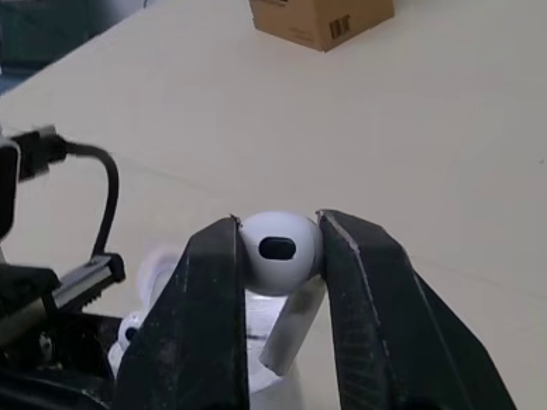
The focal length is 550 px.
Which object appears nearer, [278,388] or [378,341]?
[378,341]

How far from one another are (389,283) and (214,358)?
0.025 meters

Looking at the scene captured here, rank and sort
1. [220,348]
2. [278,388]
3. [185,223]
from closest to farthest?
[220,348] < [278,388] < [185,223]

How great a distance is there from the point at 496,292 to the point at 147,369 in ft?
0.950

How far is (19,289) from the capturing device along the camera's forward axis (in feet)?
0.580

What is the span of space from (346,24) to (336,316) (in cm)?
55.4

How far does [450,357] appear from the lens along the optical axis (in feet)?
0.217

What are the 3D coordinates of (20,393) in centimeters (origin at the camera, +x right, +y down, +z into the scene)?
(-7.0, 5.2, 14.9)

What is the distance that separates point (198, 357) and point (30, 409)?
0.102m

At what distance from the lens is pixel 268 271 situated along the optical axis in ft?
0.305

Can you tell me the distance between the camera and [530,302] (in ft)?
1.004

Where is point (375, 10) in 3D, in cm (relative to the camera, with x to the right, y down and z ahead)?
(11.1, -21.3, 60.5)

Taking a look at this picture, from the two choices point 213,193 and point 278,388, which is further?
point 213,193

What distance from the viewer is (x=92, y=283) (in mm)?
205

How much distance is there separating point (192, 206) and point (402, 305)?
1.235 ft

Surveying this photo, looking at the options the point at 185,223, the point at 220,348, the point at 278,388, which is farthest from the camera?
the point at 185,223

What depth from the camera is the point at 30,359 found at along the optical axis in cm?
17.6

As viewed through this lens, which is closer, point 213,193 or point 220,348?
point 220,348

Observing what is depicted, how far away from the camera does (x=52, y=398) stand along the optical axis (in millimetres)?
143

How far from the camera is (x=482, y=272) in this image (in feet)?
1.079

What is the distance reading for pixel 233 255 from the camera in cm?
8.0

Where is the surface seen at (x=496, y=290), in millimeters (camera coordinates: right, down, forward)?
(123, 47, 316)

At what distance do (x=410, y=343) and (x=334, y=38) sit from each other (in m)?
0.564
